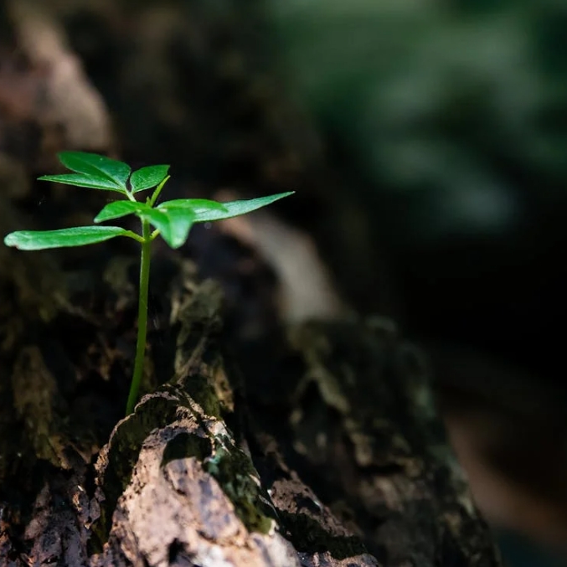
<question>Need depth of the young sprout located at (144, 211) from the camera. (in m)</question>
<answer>Estimated at 0.201 meters.</answer>
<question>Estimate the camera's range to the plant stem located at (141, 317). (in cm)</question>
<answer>Roughly 23.0 centimeters.</answer>
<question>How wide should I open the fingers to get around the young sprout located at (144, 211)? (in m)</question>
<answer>About 0.061 meters.</answer>
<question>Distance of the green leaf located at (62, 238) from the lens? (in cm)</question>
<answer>I'd say 20.8 centimeters.</answer>
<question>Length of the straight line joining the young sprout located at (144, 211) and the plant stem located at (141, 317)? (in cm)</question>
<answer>Close to 3.6 centimeters.</answer>
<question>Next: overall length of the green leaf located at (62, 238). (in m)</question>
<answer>0.026 meters, roughly.</answer>
